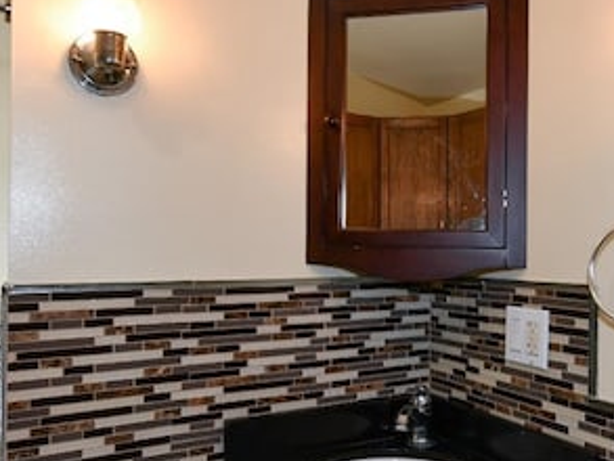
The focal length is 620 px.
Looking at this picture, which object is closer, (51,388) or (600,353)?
(600,353)

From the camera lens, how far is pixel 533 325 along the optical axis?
4.30 ft

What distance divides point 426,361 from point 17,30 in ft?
4.09

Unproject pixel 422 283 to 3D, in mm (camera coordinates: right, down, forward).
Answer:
(322, 147, 1664)

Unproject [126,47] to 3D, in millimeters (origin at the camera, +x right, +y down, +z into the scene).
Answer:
(-373, -388, 1386)

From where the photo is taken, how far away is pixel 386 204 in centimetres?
146

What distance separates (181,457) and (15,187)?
27.0 inches

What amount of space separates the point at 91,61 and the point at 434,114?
2.46ft

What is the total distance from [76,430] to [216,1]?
1014 mm

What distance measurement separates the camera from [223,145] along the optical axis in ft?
4.96

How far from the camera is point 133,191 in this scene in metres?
1.44

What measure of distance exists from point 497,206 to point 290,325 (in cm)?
59

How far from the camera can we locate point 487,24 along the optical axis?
4.52ft

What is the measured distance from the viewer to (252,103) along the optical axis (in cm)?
154

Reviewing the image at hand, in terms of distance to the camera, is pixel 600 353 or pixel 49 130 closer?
pixel 600 353

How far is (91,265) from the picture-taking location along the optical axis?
4.58ft

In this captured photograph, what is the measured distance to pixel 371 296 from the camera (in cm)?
163

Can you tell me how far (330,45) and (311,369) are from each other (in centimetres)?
81

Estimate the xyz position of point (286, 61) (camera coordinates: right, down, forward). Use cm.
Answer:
(-4, -42, 156)

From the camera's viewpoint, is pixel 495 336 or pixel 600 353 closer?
pixel 600 353

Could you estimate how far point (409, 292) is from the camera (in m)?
1.67
